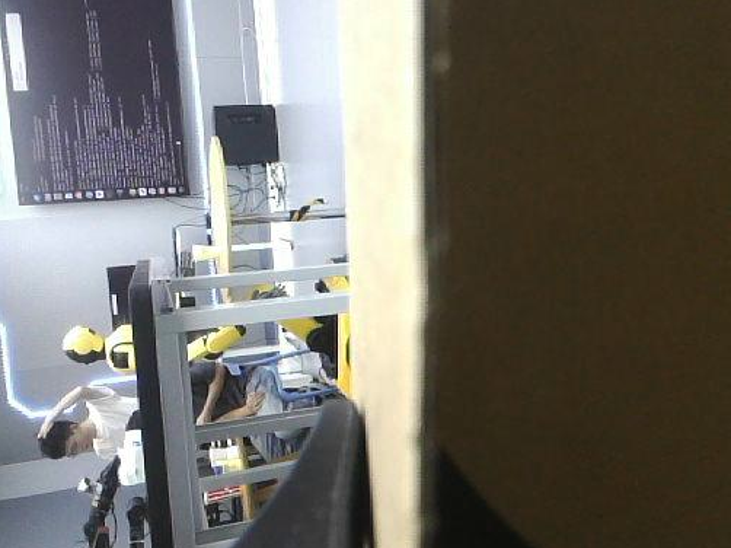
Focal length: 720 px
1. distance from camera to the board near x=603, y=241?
~81 millimetres.
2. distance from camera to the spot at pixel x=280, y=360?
~3105 millimetres.
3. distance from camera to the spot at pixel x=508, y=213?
~79 millimetres.
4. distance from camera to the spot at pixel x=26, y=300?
~4246 millimetres.
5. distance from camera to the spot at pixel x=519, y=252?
~80 millimetres.
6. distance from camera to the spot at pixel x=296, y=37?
~4004 millimetres.
